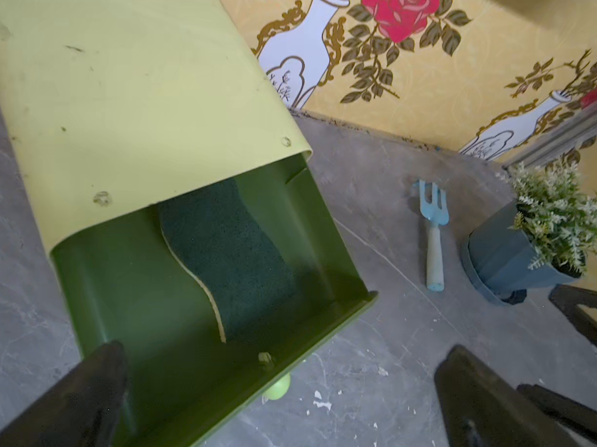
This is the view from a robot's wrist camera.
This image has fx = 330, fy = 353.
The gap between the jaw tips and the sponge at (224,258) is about 0.155 metres.
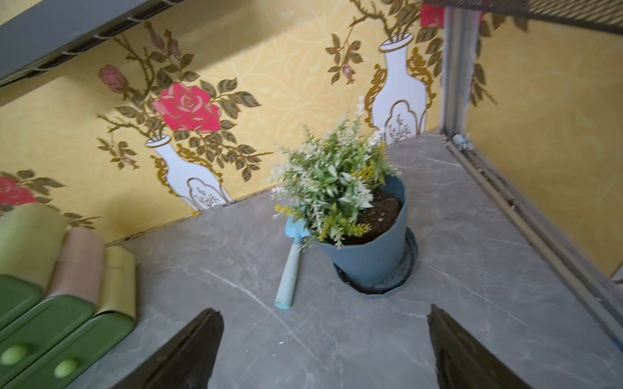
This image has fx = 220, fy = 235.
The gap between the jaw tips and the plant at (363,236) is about 0.167 metres.
